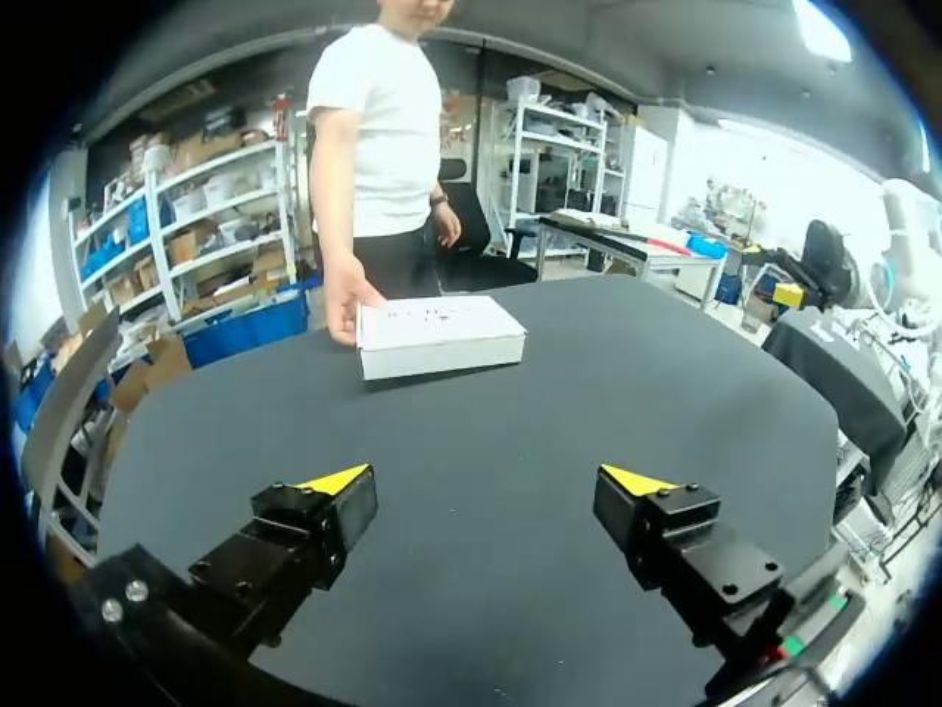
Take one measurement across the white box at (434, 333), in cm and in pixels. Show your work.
Physical size ≈ 21.0 cm
Edge pixels: (357, 343), (520, 324)
Apparent size = √((520 - 357)² + (343 - 324)²) = 164 px
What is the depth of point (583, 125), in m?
2.436
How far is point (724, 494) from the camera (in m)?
0.227
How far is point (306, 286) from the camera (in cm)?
209.7
